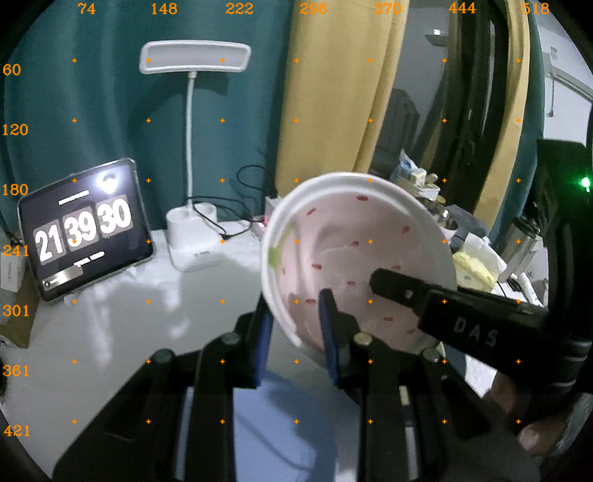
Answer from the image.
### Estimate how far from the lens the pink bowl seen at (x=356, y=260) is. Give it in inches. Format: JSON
{"estimate_in": 6.8}

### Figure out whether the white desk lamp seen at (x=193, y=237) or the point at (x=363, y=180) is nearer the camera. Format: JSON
{"estimate": "point at (x=363, y=180)"}

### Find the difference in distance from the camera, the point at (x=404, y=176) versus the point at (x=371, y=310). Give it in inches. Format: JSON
{"estimate_in": 14.7}

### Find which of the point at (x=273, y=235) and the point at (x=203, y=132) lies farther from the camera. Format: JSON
{"estimate": "point at (x=203, y=132)"}

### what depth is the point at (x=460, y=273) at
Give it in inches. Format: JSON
{"estimate_in": 14.6}

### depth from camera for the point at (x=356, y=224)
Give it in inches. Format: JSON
{"estimate_in": 6.5}

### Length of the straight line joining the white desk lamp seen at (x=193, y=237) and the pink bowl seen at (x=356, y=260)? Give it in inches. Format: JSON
{"estimate_in": 11.6}

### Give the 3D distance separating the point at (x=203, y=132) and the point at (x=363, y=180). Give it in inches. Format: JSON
{"estimate_in": 11.9}

